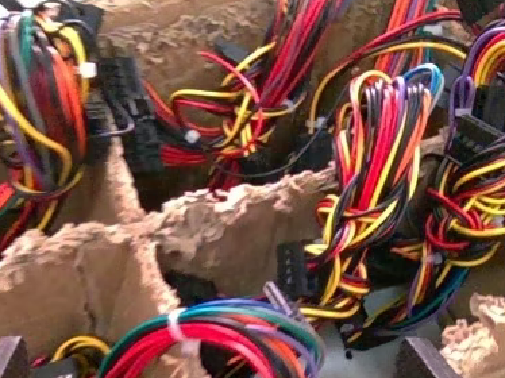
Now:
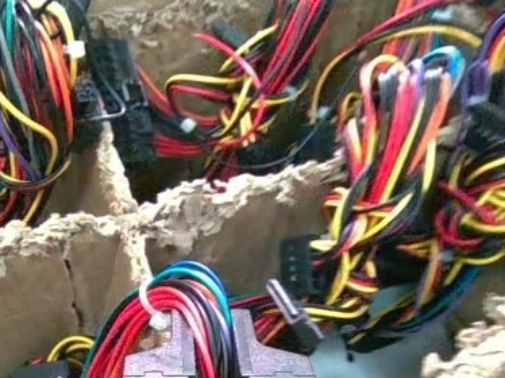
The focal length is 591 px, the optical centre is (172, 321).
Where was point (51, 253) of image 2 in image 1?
[65, 260]
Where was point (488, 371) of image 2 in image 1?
[469, 366]
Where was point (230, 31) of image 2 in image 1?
[230, 48]
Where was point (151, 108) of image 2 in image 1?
[158, 121]
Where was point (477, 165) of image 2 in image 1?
[462, 173]
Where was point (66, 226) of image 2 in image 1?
[79, 234]
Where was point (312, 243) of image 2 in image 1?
[306, 247]
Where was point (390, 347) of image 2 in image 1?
[387, 345]
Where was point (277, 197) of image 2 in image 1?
[275, 205]
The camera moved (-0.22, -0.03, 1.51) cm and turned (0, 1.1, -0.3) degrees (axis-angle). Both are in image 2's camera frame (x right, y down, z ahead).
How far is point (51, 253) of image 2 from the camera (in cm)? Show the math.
Match in image 1: (65, 260)
Lens distortion: small
Corrected for the turn = (65, 260) rotated by (0, -1.1, 0.3) degrees = (54, 259)
Parallax in y = 259 − 253 = 6 px, too small to triangulate
Estimated depth ≈ 17.8 cm
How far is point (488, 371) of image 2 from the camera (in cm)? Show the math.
Match in image 1: (469, 366)
Lens distortion: small
Corrected for the turn = (469, 366) rotated by (0, -1.1, 0.3) degrees = (455, 367)
Parallax in x = 455 − 488 = -33 px
Pixels from centre = 455 − 172 = 283 px
Depth = (focal length × move right − pixels from centre × move ahead) ÷ parallax = (591 × (-0.22) − 283 × 1.51) ÷ (-33) = (-130.02 − 427.33) ÷ (-33) = -557.35 ÷ (-33) = 16.9 cm
